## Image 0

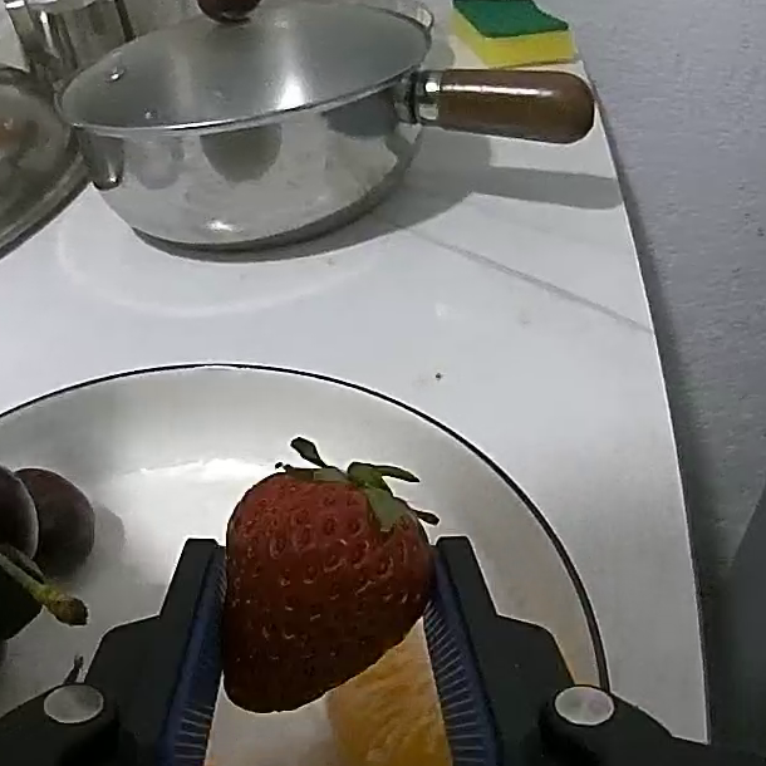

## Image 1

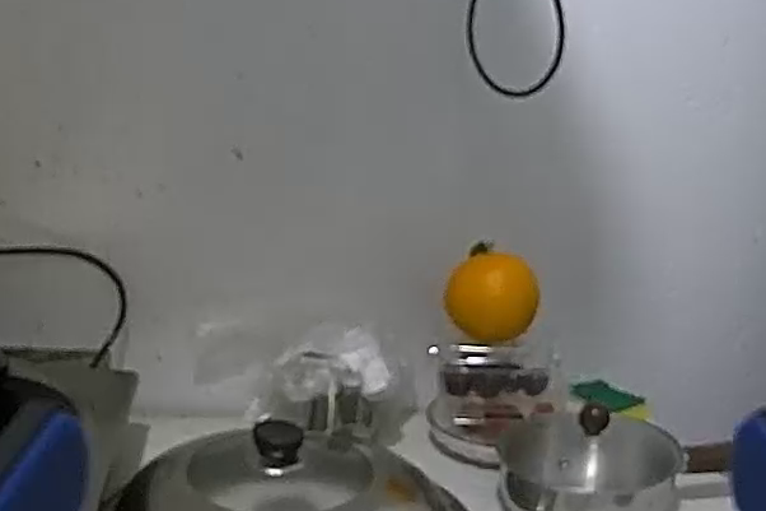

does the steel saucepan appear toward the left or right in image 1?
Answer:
right
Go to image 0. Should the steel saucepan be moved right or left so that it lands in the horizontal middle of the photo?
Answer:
right
